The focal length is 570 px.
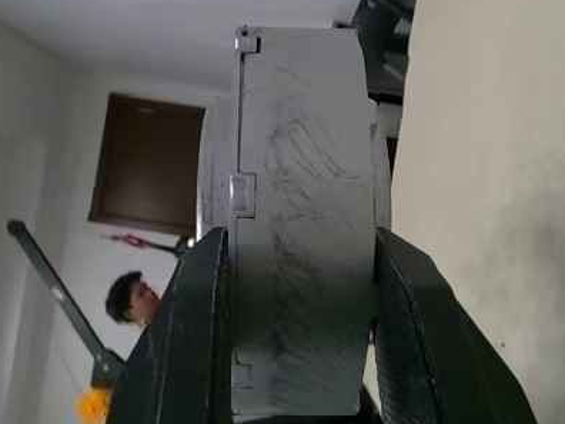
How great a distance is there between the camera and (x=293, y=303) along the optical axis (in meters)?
0.10

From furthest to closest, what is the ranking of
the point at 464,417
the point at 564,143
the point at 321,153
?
the point at 564,143, the point at 321,153, the point at 464,417

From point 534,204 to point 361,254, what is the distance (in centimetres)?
23.6

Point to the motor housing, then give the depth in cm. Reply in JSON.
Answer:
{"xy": [303, 251], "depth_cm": 9.4}

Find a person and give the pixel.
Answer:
(129,300)

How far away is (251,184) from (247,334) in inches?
0.99

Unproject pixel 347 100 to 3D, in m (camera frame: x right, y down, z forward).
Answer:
(0.011, -0.019, 0.098)

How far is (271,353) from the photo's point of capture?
9.7cm

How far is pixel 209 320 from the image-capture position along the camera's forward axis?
75mm

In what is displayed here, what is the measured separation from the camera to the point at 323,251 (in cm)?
9.4

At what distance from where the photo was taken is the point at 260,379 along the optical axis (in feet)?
0.32

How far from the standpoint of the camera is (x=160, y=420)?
0.209 feet

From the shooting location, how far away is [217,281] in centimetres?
8.1

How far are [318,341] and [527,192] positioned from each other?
0.813 feet

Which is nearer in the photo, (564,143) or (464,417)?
(464,417)

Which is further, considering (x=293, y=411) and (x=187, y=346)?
(x=293, y=411)

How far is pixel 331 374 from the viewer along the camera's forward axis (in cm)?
9.9

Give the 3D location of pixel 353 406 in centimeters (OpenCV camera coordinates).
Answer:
(1.2, 3.3, 10.0)

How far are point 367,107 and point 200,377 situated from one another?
0.175ft
